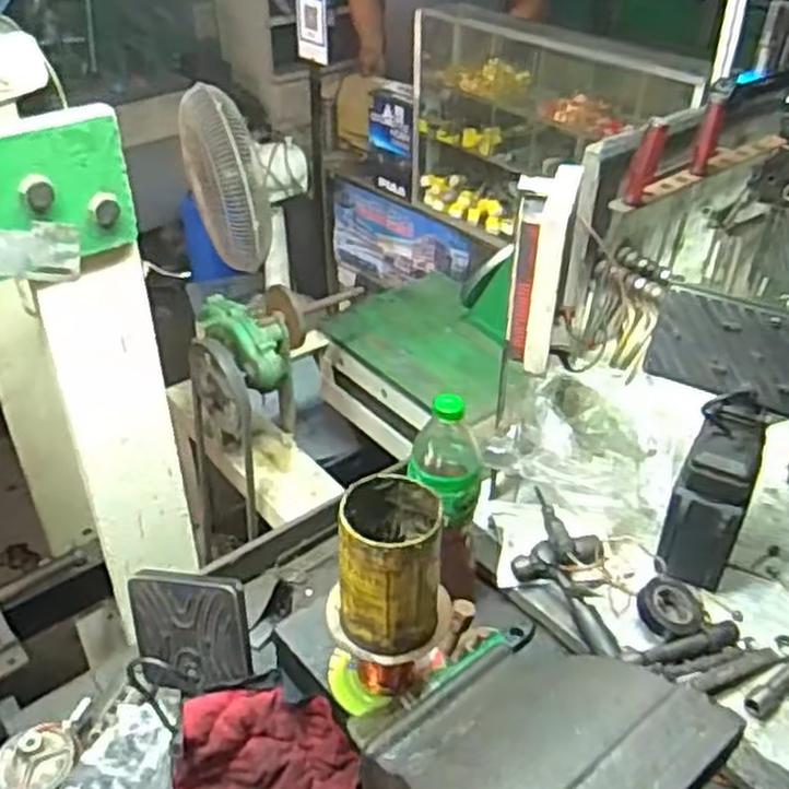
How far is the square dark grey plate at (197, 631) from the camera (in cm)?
69.0
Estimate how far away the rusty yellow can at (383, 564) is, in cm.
62.2
